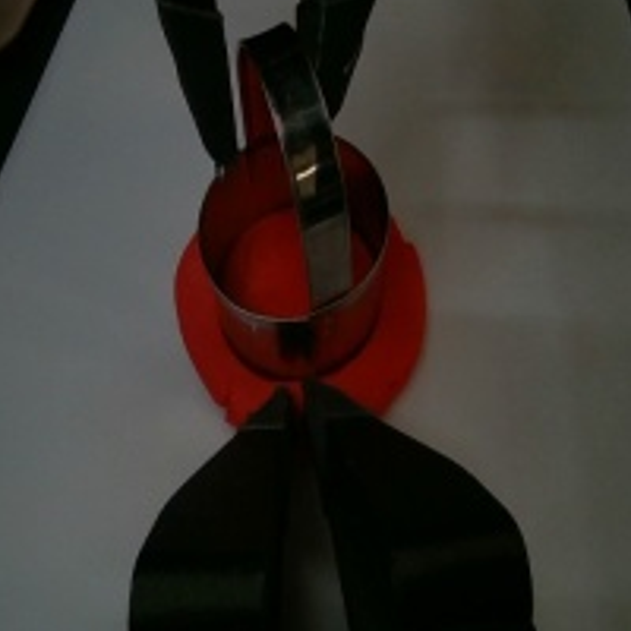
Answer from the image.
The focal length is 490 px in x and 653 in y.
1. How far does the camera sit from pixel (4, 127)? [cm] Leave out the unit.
22
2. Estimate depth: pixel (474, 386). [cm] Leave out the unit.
16
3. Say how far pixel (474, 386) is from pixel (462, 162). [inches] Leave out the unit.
3
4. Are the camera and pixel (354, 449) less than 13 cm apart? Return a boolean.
True
